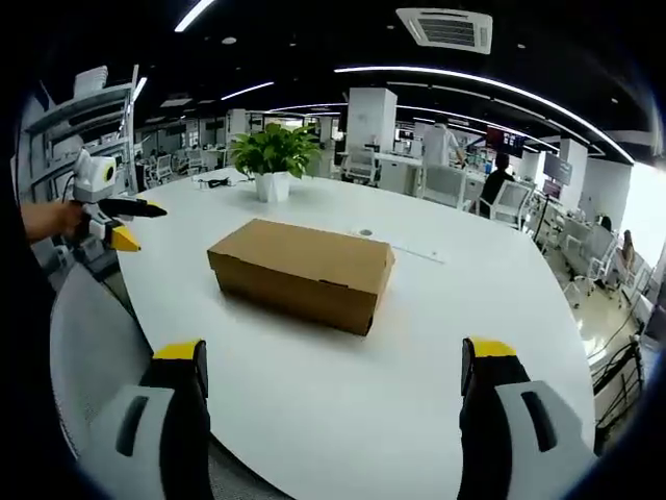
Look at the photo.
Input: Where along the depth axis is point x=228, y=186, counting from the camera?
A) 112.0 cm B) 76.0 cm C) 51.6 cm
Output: A
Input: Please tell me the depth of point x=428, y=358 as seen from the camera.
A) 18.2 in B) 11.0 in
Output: B
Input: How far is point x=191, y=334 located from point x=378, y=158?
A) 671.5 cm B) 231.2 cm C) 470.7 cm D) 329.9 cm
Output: D
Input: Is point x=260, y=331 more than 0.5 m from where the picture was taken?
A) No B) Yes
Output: A
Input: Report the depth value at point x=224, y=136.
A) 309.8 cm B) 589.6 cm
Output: B
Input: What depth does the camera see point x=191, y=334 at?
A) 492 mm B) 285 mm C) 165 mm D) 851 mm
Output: B
